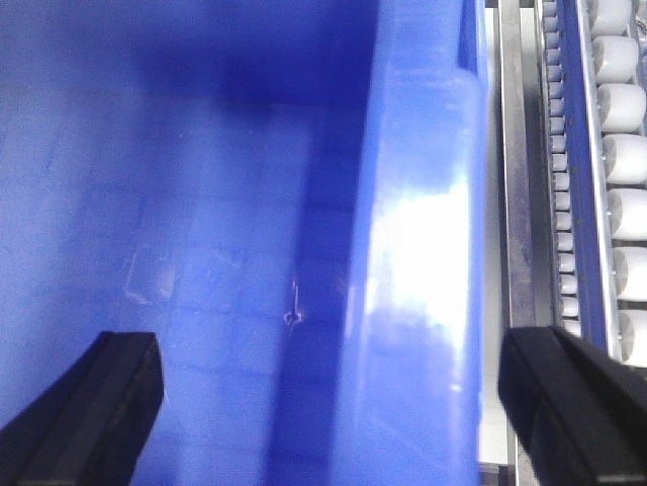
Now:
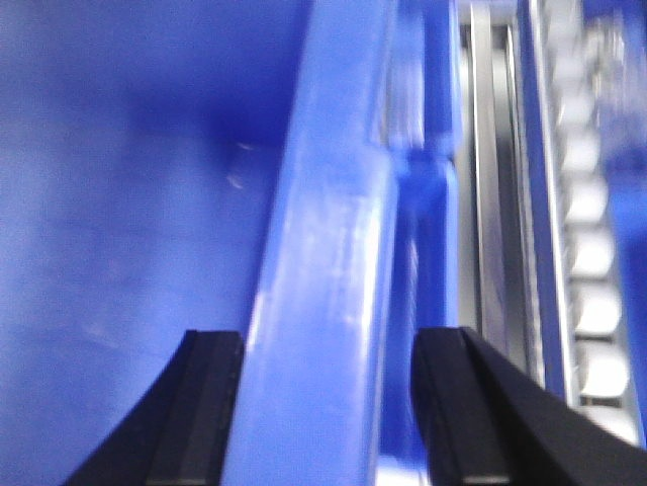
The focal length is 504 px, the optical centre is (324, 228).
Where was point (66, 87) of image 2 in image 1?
[47, 28]
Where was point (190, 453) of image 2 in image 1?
on the gripper
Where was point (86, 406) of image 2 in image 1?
hidden
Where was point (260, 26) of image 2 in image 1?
out of view
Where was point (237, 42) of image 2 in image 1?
out of view
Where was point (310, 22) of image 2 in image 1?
out of view
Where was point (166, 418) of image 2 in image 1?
on the gripper
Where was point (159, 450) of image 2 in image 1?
on the gripper
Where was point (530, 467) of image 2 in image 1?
on the gripper
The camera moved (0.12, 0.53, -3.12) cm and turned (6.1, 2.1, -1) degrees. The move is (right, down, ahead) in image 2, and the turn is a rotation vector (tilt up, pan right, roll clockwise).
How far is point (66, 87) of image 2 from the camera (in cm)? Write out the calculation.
Same point in image 1: (47, 28)
Lens distortion: small
With the camera's turn undone = (47, 28) rotated by (-6.1, -2.1, 1) degrees = (36, 80)
Shift in x = 36 - 66 = -30 px
Pixels from centre = 36 - 324 = -288 px
Depth = (focal length * move right - pixels from centre * move ahead) / shift = (504 * 0.12 - (-288) * (-3.12)) / (-30) = (60.48 - 898.56) / (-30) = -838.08 / (-30) = 27.9 cm
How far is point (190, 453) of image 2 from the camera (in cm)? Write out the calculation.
Same point in image 1: it moves with the camera, so can't triangulate
Depth by eye ≈ 7.9 cm
